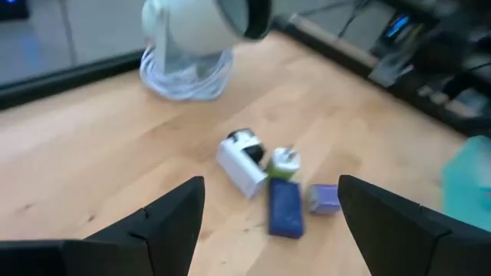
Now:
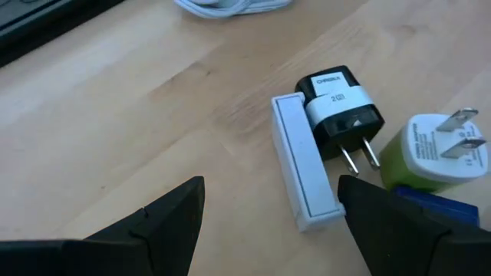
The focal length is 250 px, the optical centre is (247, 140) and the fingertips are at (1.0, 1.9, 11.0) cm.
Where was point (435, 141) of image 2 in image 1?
[282, 156]
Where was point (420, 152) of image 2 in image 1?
[279, 161]
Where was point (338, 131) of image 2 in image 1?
[247, 154]
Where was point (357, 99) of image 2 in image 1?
[254, 141]
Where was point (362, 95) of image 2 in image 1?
[256, 140]
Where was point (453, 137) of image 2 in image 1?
[287, 154]
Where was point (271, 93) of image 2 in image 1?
[212, 141]
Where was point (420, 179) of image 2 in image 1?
[281, 173]
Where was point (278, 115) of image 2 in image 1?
[225, 147]
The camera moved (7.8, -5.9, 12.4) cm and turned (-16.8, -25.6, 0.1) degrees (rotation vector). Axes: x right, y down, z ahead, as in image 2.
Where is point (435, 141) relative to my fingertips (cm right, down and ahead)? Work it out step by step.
Same point in image 1: (282, 156)
Lens distortion: small
With the camera's turn undone = (282, 156) rotated by (16.8, 25.6, -0.1) degrees = (417, 76)
Parallax in y = 76 - 141 = -65 px
Pixels from centre = 76 - 140 = -64 px
Depth = (focal length * move down - pixels from centre * move ahead) / parallax = (250 * (-5.9) - (-64) * 12.4) / (-65) = (-1475 - (-793.6)) / (-65) = -681.4 / (-65) = 10.5 cm
Right of the camera = (x - centre x) * depth / focal length = (435 - 247) * 10.5 / 250 = 7.9 cm
Down from the camera = (y - centre y) * depth / focal length = (141 - 140) * 10.5 / 250 = 0.0 cm
From the fingertips = (right, down, depth) - fingertips = (7.9, 0.0, 10.5) - (1.0, 1.9, 11.0) = (6.9, -1.9, -0.5) cm
Between the fingers? no
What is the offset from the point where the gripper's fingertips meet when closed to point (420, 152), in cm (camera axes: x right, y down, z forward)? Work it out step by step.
Same point in image 1: (279, 161)
Lens distortion: small
With the camera's turn undone = (279, 161) rotated by (16.8, 25.6, -0.1) degrees = (412, 82)
Parallax in y = 82 - 152 = -70 px
Pixels from centre = 82 - 140 = -58 px
Depth = (focal length * move down - pixels from centre * move ahead) / parallax = (250 * (-5.9) - (-58) * 12.4) / (-70) = (-1475 - (-719.2)) / (-70) = -755.8 / (-70) = 10.8 cm
Right of the camera ~ 7.6 cm
Down from the camera ~ 0.5 cm
From the fingertips = (right, down, depth) - fingertips = (7.6, 0.5, 10.8) - (1.0, 1.9, 11.0) = (6.6, -1.4, -0.2) cm
Between the fingers? no
